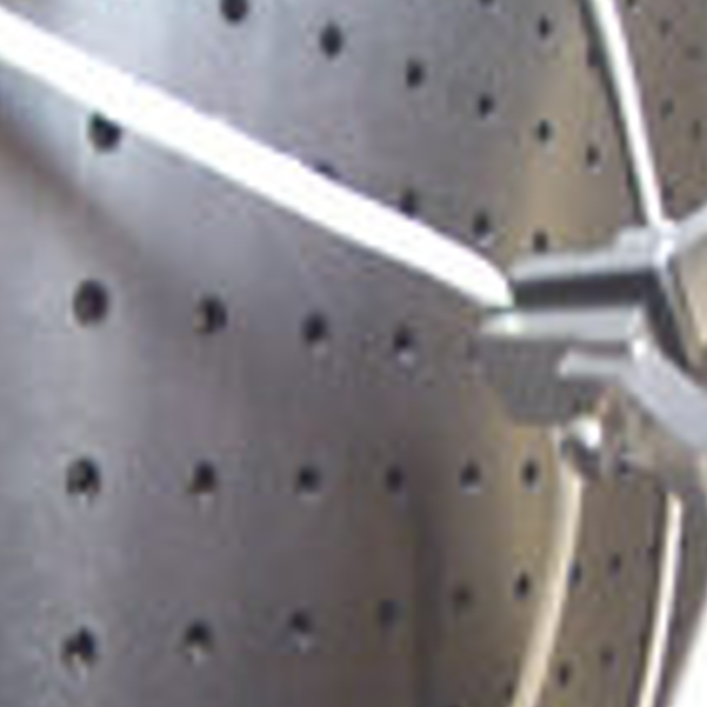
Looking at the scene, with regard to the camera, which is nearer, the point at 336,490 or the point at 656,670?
the point at 336,490

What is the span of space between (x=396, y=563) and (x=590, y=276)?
0.247 ft

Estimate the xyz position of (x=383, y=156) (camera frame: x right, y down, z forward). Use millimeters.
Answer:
(7, -35, 163)

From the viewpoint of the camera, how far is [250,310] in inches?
5.66

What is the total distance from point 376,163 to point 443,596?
85 mm

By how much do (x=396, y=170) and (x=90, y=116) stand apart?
73mm

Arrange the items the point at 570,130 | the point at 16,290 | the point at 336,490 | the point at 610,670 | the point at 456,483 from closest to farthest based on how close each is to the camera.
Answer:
the point at 16,290 → the point at 336,490 → the point at 456,483 → the point at 570,130 → the point at 610,670

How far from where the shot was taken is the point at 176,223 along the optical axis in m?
0.134

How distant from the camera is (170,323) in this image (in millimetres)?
134

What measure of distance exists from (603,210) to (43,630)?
18.4 centimetres

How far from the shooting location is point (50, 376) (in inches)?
4.72

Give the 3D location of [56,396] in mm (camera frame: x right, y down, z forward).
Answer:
(-54, 6, 121)

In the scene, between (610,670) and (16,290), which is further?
(610,670)

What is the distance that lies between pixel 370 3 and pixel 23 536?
0.117m

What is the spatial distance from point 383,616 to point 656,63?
0.180 m

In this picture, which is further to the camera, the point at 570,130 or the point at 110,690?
the point at 570,130

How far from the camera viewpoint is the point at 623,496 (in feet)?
0.748

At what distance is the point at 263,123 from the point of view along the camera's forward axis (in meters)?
0.144

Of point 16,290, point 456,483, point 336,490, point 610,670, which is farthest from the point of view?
point 610,670

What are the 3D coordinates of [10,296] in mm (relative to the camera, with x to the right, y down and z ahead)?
(-61, -7, 115)

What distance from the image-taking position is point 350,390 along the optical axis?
159 millimetres

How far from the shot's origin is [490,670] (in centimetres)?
19.1

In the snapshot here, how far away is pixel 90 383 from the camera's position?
0.124m
